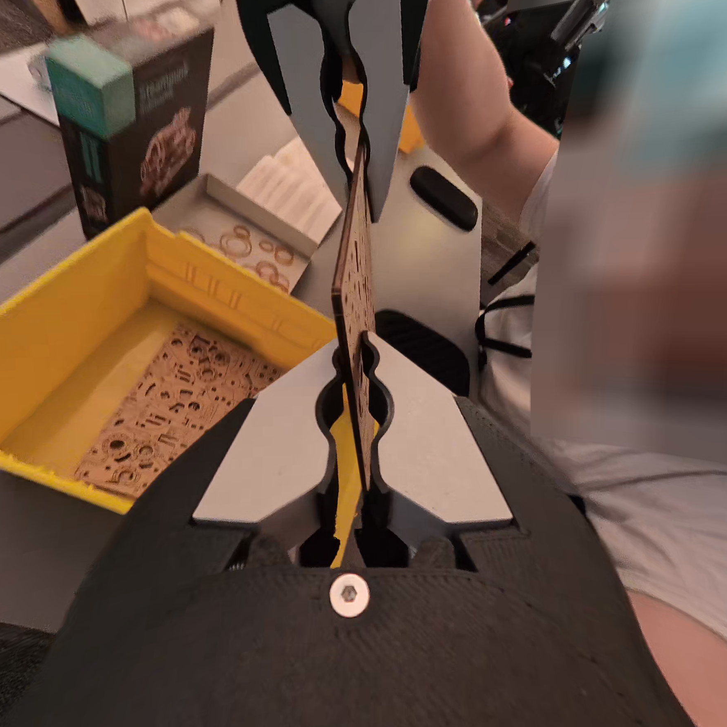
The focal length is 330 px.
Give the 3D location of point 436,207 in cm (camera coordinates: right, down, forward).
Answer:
(16.6, -35.1, 75.1)

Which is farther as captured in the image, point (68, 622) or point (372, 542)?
point (372, 542)

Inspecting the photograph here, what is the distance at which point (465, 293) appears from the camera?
0.654 meters

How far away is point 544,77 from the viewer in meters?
1.830

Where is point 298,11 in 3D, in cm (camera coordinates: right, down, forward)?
(-3.0, -16.6, 15.7)

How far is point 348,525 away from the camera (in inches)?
11.64

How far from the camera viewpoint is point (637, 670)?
0.046 metres

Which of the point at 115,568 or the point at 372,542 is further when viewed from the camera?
the point at 372,542

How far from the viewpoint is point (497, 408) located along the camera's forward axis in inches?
19.56

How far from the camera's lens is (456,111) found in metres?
0.336

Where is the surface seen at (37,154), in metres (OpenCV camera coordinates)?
(-0.366, -0.235, 0.370)

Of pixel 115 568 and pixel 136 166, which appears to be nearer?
pixel 115 568

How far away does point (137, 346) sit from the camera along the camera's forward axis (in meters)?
0.326

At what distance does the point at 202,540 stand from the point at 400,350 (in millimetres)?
426

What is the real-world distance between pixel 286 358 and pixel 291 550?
0.315 m

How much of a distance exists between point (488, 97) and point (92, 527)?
20.63 inches

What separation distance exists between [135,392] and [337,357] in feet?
0.884

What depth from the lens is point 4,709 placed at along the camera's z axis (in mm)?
622

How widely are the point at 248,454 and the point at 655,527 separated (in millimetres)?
439

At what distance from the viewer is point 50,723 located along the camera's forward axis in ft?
0.127

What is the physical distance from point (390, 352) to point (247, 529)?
0.072 meters
